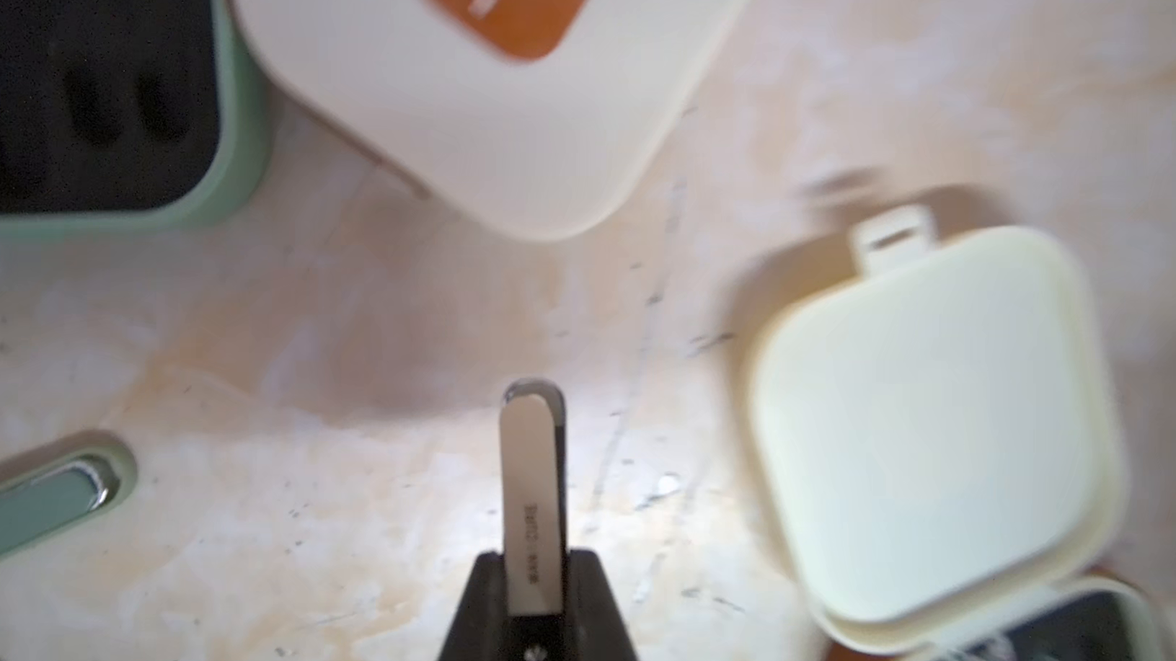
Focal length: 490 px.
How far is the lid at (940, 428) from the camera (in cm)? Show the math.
Actual size ≈ 11.9 cm
Edge pixels: (874, 218), (996, 604)
Apparent size = √((996 − 874)² + (604 − 218)²) = 405 px
Distance from the camera = focal length × actual size / apparent size = 490 × 11.9 / 405 = 14.4 cm
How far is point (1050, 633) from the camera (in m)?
0.15
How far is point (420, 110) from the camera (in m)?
0.11
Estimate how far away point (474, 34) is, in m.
0.11
